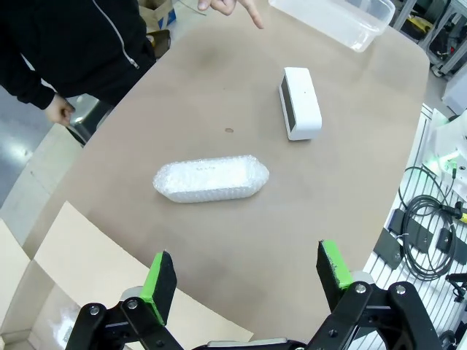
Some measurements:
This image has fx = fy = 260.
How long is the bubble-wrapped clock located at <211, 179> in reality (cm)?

Around 18.4 cm long.

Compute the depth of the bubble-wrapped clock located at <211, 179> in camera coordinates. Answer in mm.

Its depth is about 395 mm.

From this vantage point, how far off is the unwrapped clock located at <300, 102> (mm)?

Close to 442 mm.

